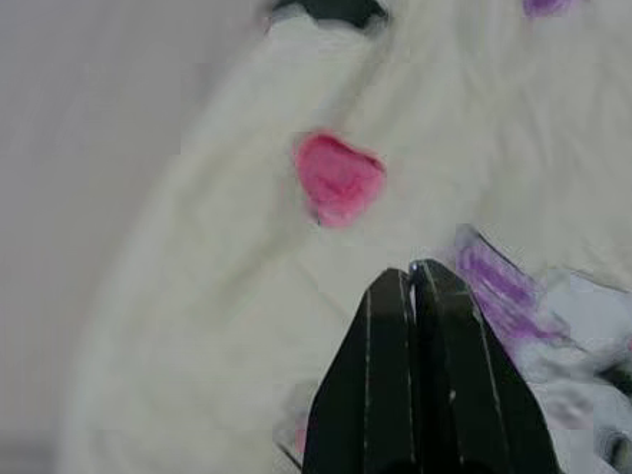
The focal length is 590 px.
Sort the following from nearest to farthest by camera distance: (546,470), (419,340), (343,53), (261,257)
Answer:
(546,470) → (419,340) → (261,257) → (343,53)

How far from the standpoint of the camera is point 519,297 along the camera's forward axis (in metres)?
0.36

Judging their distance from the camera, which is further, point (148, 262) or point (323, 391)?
point (148, 262)

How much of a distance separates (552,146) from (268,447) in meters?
0.28

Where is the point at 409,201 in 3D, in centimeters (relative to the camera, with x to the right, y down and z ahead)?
(6.4, -2.4, 40.2)

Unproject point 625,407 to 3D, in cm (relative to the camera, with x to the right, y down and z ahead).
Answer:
(17.8, 9.9, 32.8)

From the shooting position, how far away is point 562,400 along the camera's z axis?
33.3cm

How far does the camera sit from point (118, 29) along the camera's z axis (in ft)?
1.97

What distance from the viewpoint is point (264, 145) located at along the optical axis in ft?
1.38

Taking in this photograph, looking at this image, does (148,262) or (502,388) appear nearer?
(502,388)

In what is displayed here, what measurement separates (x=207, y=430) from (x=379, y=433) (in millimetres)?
301

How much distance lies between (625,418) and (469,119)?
0.23 meters

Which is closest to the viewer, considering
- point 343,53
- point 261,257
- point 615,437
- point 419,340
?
point 419,340

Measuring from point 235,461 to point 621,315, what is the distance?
24.7cm

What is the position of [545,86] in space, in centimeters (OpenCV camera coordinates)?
(18.2, -12.0, 45.3)

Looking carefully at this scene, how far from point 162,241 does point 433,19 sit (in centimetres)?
28.6

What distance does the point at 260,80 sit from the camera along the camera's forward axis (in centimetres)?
44.9

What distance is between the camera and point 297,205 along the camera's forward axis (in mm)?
403

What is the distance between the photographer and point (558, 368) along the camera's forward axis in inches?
13.40

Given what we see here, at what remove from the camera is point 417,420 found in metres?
0.07

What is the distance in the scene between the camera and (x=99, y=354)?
14.64 inches

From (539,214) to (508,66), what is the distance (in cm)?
14.3

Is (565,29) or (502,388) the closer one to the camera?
(502,388)
